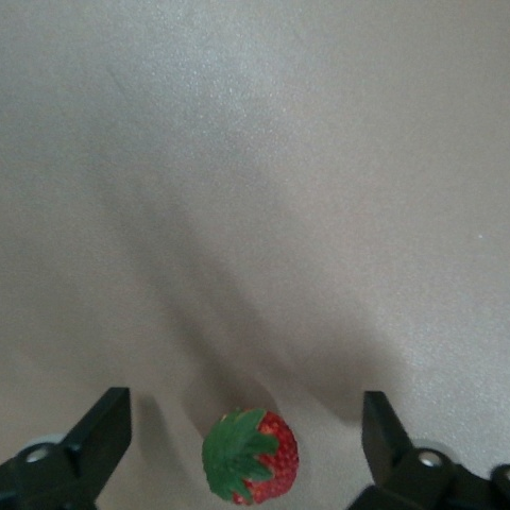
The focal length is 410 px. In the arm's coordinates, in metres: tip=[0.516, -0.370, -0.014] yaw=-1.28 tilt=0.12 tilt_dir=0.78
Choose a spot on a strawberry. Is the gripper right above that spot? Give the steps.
Strawberry: pixel (252, 457)
Going straight down, the gripper lands at: (247, 415)
Offset right in the image ~ 0.005 m
Offset up in the image ~ -0.002 m
Image right, in the arm's axes = (cos(yaw), sin(yaw)) = (cos(-1.28), sin(-1.28)) = (0.287, -0.958)
Image up, in the arm's axes = (-sin(yaw), cos(yaw)) = (0.958, 0.287)
Move = offset right * image right + offset up * image up = 0.005 * (0.287, -0.958) + (-0.002) * (0.958, 0.287) = (0.000, -0.005) m
New position = tip + move = (0.516, -0.370) + (0.000, -0.005) = (0.516, -0.375) m
Length of the move = sqrt(0.000**2 + (-0.005)**2) = 0.005 m
Lined up (within 0.02 m)? 0.005 < 0.02, so yes
